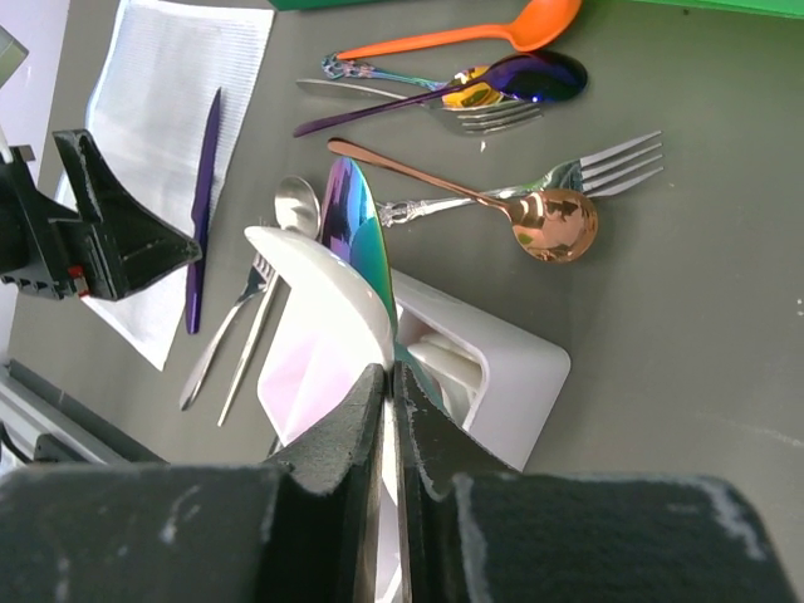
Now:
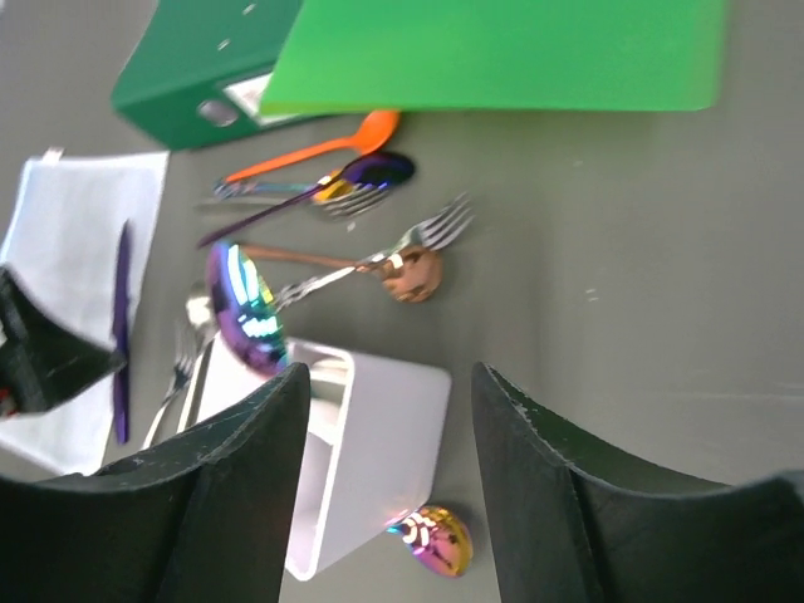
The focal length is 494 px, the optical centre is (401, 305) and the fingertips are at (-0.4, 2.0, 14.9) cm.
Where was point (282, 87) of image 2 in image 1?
out of view
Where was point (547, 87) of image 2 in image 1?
out of view
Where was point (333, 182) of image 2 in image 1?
[471, 85]
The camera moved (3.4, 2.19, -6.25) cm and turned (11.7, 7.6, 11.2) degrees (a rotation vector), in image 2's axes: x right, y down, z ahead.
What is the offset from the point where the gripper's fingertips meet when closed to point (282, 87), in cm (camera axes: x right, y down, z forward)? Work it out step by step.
Match in image 1: out of view, so can't triangulate
Depth ≈ 29.2 cm
Right of the camera = (x - centre x) · depth / focal length = (282 - 401) · 29.2 / 494 = -7.0 cm
Down from the camera = (y - centre y) · depth / focal length = (87 - 305) · 29.2 / 494 = -12.9 cm
From the fingertips = (right, down, depth) - fingertips = (-7.0, -12.9, 29.2) - (-0.4, 2.0, 14.9) = (-6.6, -14.9, 14.3) cm
Between the fingers? no
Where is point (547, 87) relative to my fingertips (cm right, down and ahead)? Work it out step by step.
Match in image 1: out of view, so can't triangulate
Depth ≈ 23.4 cm
Right of the camera ≈ 7.0 cm
Down from the camera ≈ -10.5 cm
From the fingertips = (right, down, depth) - fingertips = (7.0, -10.5, 23.4) - (-0.4, 2.0, 14.9) = (7.4, -12.5, 8.5) cm
Between the fingers? no
